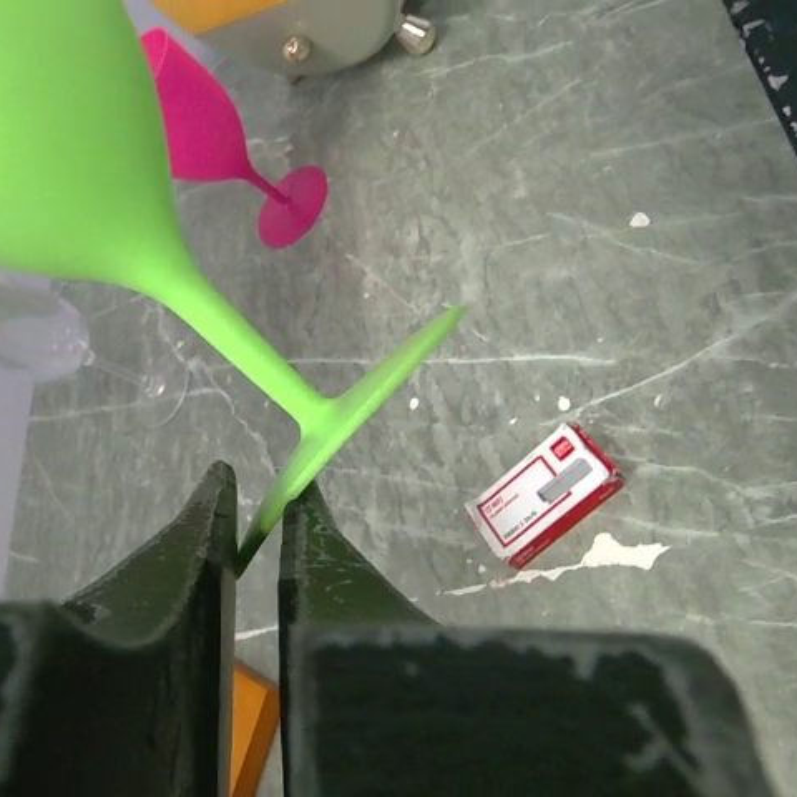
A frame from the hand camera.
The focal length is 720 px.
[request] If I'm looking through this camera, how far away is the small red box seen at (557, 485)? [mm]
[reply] 346 millimetres
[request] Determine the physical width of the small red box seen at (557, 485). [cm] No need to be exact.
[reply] 4 centimetres
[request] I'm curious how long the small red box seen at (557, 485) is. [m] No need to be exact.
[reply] 0.07 metres
